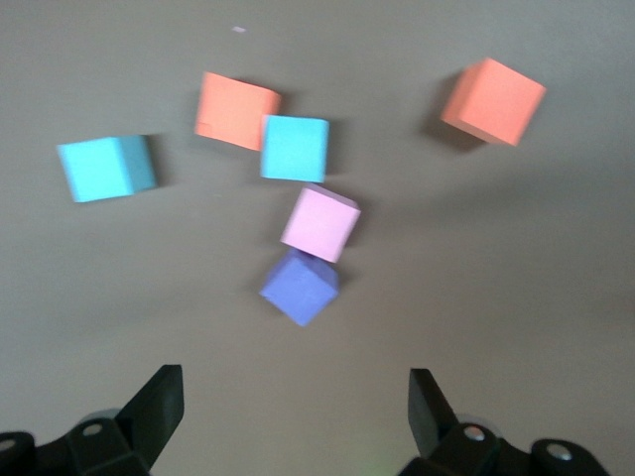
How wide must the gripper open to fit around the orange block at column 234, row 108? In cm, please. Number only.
6.4
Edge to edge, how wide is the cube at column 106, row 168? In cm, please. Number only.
5.9
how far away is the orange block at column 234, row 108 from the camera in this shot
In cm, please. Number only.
37.4
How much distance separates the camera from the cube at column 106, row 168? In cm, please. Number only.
38.8
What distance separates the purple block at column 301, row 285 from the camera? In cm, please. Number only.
42.7
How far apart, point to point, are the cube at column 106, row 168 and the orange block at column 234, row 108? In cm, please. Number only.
14.5
